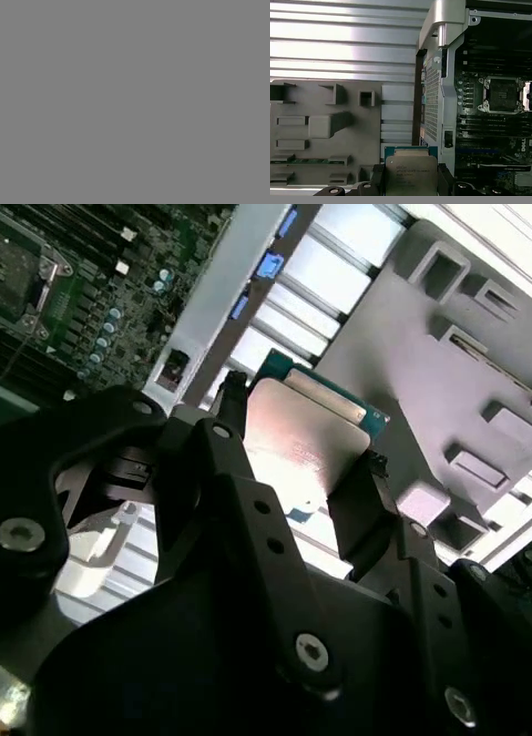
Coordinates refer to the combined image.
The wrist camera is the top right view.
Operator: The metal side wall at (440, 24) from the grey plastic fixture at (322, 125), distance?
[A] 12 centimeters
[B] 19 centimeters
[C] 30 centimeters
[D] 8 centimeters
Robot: [B] 19 centimeters
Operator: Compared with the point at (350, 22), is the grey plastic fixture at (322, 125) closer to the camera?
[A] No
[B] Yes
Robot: [B] Yes
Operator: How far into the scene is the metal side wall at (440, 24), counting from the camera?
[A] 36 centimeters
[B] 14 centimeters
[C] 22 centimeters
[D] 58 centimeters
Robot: [C] 22 centimeters
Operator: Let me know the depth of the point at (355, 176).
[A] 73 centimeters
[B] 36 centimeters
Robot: [B] 36 centimeters
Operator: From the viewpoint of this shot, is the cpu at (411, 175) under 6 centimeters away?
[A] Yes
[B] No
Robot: [B] No
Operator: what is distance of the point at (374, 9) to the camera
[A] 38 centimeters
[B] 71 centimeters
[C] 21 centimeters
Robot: [A] 38 centimeters
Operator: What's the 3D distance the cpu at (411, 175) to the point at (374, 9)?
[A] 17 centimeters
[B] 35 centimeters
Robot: [B] 35 centimeters
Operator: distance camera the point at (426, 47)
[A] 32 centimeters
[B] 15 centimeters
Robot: [A] 32 centimeters
